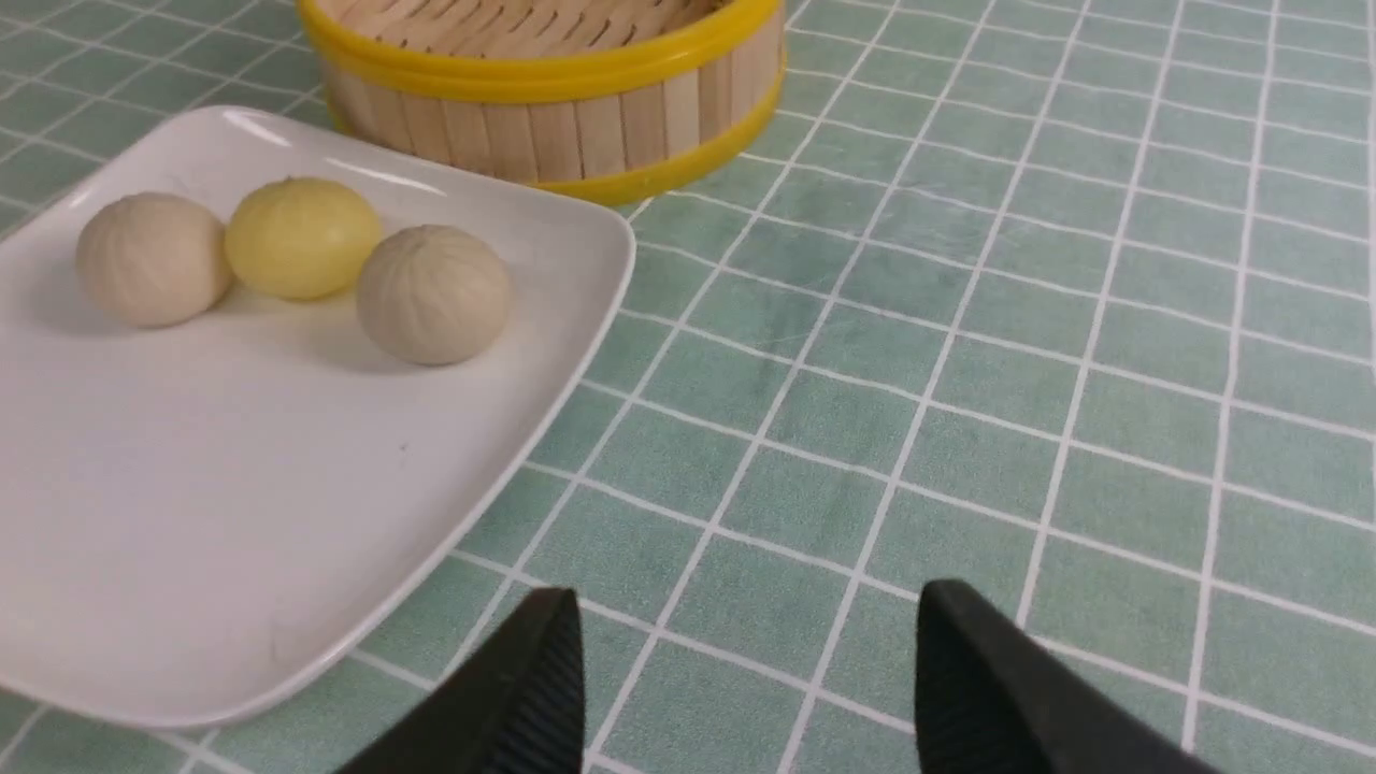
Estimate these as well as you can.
required jaw opening for one of the buns (centimetres): 5
the plate depth (from camera) (centimetres): 31
